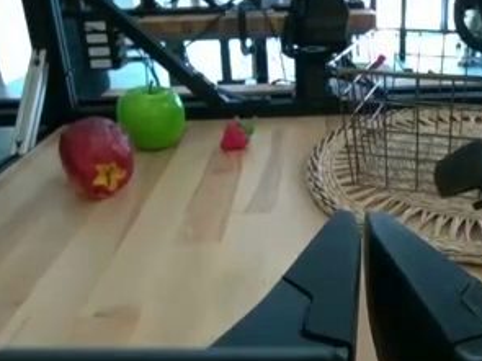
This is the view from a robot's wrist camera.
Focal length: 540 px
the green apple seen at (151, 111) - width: 7.4 cm.
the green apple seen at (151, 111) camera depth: 61.9 cm.
